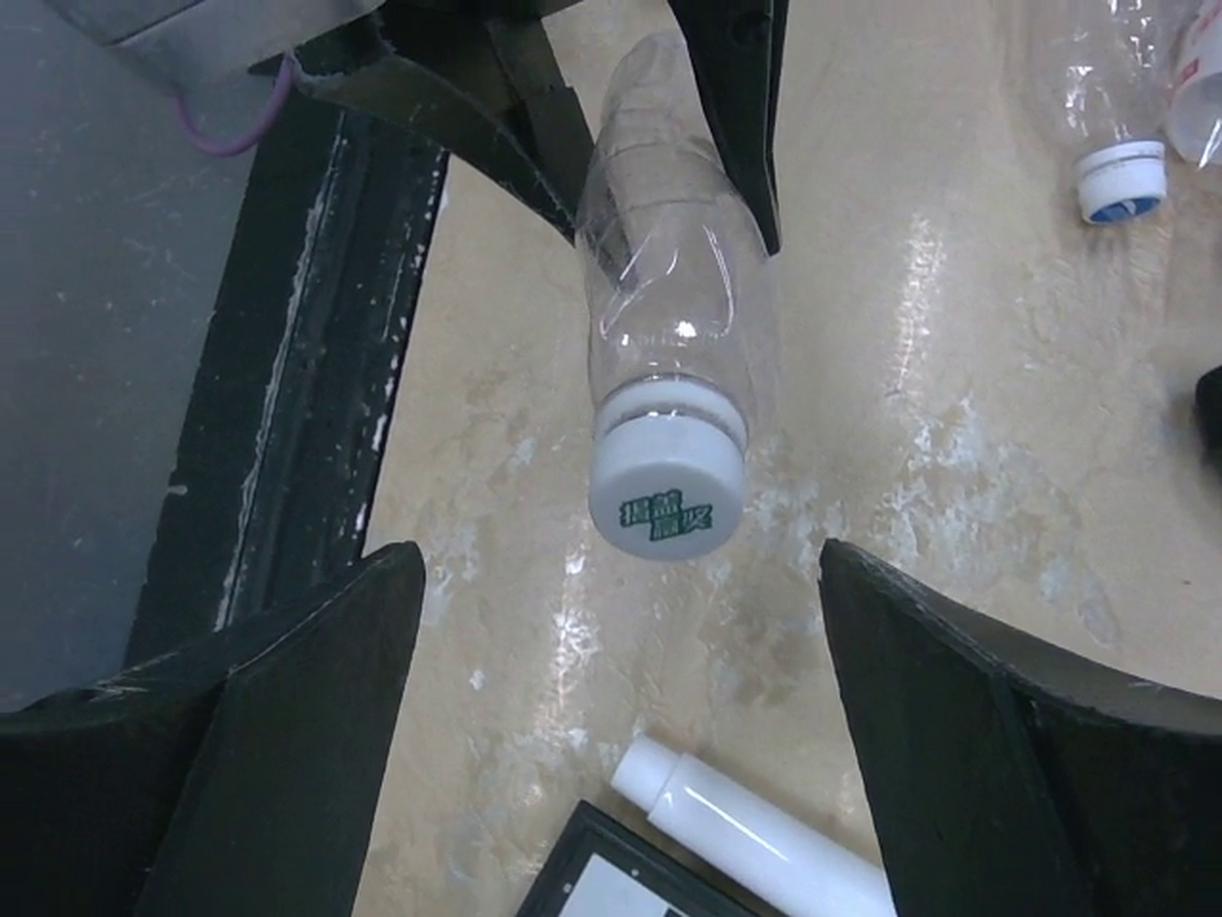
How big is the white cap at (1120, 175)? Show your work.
True span ≈ 3.0 cm
Endpoints: (1118, 145), (1125, 219)
Apparent span = √((1125 − 1118)² + (219 − 145)²) = 74 px
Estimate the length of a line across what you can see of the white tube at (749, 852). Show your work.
True span ≈ 3.1 cm
Endpoints: (734, 878), (776, 808)
Apparent span = √((776 − 734)² + (878 − 808)²) = 82 px
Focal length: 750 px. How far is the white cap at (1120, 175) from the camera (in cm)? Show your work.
Depth = focal length × true span / apparent span = 750 × 3.0 / 74 = 30.4 cm
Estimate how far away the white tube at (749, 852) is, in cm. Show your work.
Depth = focal length × true span / apparent span = 750 × 3.1 / 82 = 28.4 cm
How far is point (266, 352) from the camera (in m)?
0.39
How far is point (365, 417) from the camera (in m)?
0.38
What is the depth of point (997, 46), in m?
0.35
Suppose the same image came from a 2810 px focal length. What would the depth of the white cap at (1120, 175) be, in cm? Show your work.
Depth = focal length × true span / apparent span = 2810 × 3.0 / 74 = 113.9 cm
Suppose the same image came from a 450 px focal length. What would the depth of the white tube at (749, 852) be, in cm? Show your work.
Depth = focal length × true span / apparent span = 450 × 3.1 / 82 = 17.0 cm
